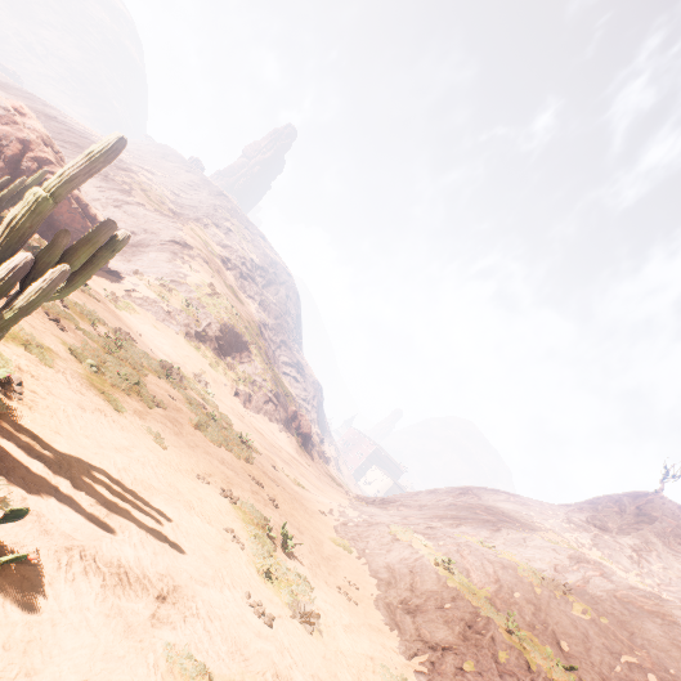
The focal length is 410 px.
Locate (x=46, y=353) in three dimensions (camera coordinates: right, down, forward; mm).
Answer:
(-6642, 317, 9029)

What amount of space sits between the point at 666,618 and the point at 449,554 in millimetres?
8108

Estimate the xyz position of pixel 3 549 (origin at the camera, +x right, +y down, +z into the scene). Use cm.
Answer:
(-328, 203, 373)

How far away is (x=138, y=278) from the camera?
31.0 m

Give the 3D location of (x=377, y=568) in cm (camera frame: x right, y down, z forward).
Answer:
(137, 861, 1498)

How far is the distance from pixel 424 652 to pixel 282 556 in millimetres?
4471

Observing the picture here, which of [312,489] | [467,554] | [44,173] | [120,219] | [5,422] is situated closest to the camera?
[5,422]

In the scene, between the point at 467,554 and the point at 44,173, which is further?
the point at 467,554

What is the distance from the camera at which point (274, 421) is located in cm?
3982

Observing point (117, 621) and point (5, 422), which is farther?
point (5, 422)

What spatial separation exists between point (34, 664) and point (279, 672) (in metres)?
3.81

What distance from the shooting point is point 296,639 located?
6.96 m

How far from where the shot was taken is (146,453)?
8660mm

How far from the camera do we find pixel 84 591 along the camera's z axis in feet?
13.3

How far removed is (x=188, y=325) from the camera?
32.3 metres

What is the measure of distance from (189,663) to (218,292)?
3881 cm

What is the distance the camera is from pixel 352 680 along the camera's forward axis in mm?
7288

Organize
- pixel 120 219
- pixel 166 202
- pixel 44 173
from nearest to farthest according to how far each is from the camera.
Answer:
pixel 44 173
pixel 120 219
pixel 166 202

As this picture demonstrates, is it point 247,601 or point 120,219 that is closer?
point 247,601

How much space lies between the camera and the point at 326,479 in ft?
142

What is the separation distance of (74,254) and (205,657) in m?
5.50

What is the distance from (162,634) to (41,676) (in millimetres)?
1630

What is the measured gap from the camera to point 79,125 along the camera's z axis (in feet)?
219
